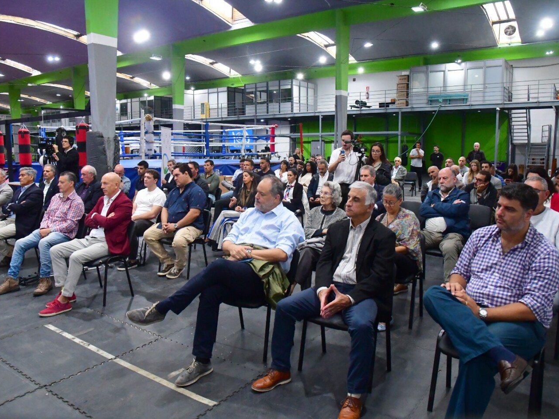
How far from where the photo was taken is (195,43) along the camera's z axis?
15.1m

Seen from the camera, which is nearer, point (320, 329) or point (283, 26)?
point (320, 329)

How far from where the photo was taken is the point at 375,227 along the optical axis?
2.43m

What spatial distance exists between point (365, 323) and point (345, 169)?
3.10 metres

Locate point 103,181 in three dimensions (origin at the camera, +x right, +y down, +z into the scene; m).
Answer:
(-1.64, -0.26, 3.77)

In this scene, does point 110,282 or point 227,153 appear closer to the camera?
point 110,282

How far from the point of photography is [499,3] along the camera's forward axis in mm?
12713

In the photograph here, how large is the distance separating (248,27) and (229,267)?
42.3ft

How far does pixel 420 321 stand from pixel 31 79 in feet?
76.8

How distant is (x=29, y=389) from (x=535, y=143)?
16.4 m

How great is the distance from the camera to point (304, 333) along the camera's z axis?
244cm

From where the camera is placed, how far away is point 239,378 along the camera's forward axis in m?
2.47

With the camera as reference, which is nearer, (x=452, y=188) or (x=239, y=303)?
(x=239, y=303)

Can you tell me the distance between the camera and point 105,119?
743 cm

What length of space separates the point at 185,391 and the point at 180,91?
49.1 feet

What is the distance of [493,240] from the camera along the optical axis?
2199 mm

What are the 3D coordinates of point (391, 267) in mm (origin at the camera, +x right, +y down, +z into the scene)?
(636, 328, 2348)

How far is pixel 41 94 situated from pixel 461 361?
29.5m

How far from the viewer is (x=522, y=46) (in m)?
14.6

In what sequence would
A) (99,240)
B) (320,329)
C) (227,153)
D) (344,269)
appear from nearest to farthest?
(344,269) → (320,329) → (99,240) → (227,153)

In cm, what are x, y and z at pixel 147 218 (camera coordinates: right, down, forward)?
(-152, 11, 470)

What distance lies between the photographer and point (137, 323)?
2.58 meters

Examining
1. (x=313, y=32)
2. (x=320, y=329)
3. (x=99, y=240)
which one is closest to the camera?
(x=320, y=329)
